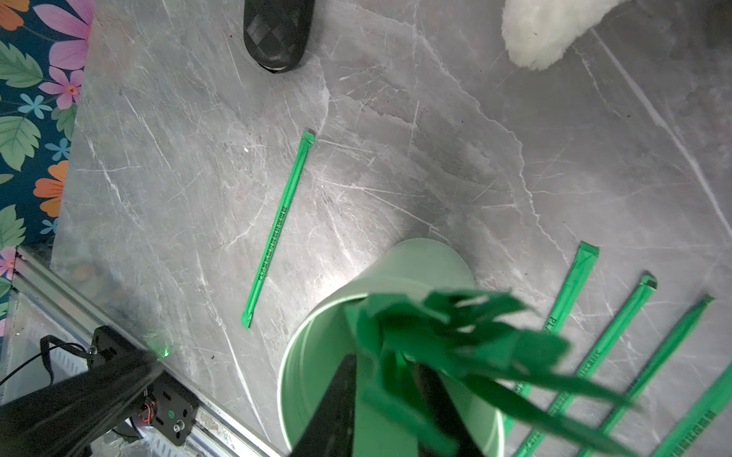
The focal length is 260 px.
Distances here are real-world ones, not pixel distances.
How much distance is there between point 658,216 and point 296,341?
0.28m

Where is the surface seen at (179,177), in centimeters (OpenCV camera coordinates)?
(-25.6, -5.4, 33.1)

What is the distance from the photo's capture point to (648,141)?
0.20m

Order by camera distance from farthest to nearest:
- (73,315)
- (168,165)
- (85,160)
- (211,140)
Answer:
(73,315) → (85,160) → (168,165) → (211,140)

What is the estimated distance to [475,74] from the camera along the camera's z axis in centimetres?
23.0

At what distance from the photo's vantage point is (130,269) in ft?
1.21

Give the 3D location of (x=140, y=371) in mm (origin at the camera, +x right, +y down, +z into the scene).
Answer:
(-325, 190, 351)

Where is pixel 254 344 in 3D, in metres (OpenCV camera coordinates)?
(-0.152, 0.141, 0.318)

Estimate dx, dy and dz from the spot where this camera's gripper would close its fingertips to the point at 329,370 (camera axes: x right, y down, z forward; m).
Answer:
(-0.030, 0.036, 0.065)

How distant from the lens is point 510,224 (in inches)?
9.11

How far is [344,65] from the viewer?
0.26 m

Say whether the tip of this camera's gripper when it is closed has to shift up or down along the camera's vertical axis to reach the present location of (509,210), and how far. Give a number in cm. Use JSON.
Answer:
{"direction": "up", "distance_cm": 6.0}

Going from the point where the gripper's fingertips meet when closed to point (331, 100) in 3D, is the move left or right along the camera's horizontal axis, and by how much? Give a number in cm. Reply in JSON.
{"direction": "left", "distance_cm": 4.9}

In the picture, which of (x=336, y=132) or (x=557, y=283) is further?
(x=336, y=132)

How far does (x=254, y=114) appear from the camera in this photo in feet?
0.96

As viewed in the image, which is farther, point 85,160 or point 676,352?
point 85,160

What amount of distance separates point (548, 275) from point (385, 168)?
17.4 centimetres

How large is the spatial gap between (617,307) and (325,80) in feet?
1.09

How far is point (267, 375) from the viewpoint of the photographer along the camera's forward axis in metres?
0.32

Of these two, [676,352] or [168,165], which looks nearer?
[676,352]

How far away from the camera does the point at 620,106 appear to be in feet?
0.67

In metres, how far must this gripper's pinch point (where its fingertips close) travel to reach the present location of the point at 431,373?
0.02

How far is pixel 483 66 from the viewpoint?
0.23 m

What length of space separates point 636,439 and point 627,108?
0.847 feet

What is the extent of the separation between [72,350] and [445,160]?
0.57m

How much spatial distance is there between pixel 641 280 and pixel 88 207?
2.201 ft

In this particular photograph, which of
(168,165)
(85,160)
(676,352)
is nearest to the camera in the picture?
(676,352)
